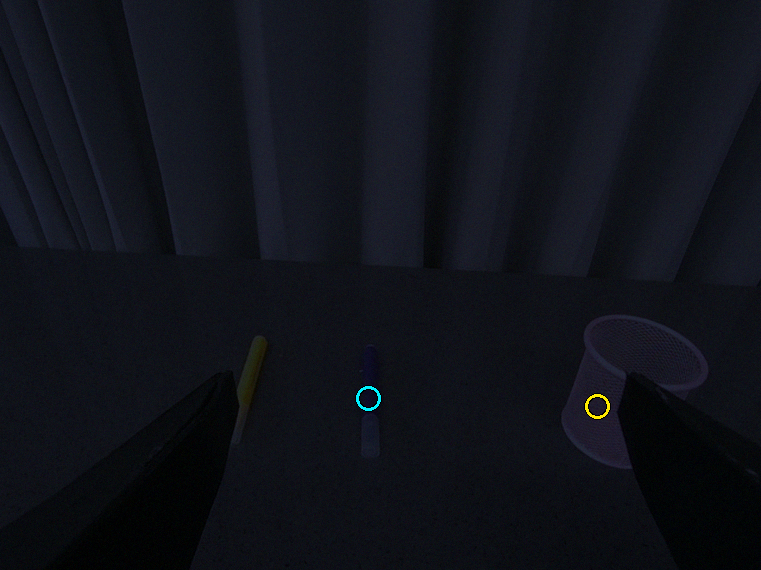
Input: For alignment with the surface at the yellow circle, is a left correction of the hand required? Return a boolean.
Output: False
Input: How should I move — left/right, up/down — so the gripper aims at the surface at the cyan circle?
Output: 19mm left / 233mm down.
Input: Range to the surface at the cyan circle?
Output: 436mm.
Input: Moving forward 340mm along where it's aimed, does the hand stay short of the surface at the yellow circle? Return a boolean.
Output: False
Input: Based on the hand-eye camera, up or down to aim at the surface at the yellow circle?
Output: Down.
